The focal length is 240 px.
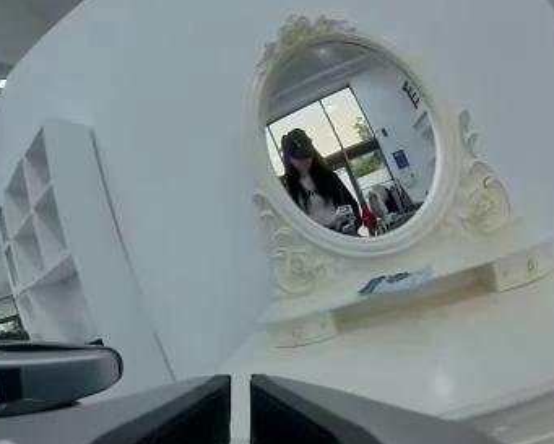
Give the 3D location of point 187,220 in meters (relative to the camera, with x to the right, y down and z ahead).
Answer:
(-0.324, -0.010, 0.854)

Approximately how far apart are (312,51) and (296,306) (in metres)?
0.73

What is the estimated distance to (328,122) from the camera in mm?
680

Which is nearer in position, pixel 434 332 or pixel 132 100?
pixel 434 332

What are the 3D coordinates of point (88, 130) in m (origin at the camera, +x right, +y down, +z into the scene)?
(-0.920, -0.489, 0.992)

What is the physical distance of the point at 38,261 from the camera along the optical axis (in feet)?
3.40

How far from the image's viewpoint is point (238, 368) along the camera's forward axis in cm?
53.7

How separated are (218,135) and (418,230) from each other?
65.9cm

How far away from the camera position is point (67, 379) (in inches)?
3.47

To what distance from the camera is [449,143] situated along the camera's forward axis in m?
0.56

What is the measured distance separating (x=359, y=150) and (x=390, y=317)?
17.23 inches

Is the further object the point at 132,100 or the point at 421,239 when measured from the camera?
the point at 132,100

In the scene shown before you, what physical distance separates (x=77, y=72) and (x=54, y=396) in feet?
5.74

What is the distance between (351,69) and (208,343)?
1.05 meters

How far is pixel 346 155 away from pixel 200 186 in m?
0.49

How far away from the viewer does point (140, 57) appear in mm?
898

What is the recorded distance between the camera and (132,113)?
92.2 cm

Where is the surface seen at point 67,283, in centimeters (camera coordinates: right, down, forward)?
(-128.1, 35.2, 114.3)

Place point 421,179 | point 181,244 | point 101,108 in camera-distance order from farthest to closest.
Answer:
point 101,108, point 181,244, point 421,179

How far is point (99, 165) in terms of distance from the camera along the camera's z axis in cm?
100.0

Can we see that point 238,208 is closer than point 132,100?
Yes

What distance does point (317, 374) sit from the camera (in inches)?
16.63

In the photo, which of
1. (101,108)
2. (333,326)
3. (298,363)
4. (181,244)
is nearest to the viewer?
(298,363)
